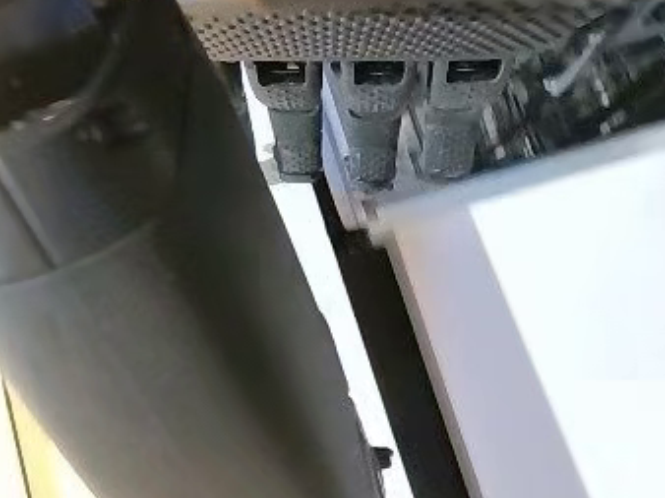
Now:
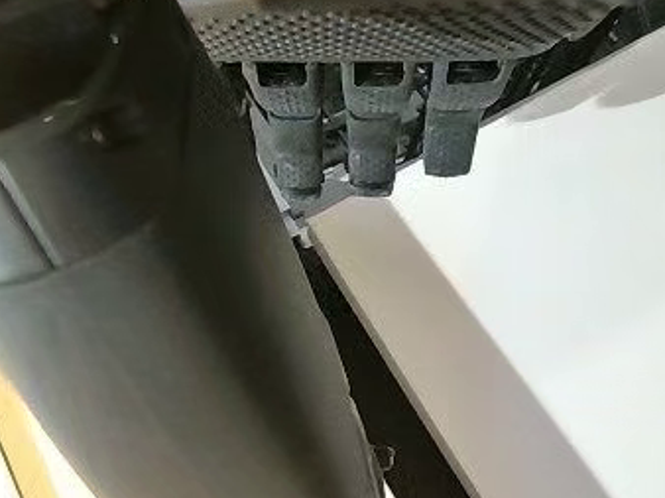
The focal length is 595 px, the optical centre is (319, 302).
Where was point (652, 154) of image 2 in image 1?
out of view
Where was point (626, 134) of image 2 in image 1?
out of view
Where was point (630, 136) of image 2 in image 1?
out of view
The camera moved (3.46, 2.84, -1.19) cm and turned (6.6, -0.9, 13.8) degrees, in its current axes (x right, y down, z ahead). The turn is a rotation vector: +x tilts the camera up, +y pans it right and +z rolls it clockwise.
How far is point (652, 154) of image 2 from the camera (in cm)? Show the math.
Same point in image 1: out of view, so can't triangulate
Depth by eye ≈ 29.9 cm
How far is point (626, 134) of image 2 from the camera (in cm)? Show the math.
Same point in image 1: out of view, so can't triangulate
Depth by eye ≈ 30.3 cm
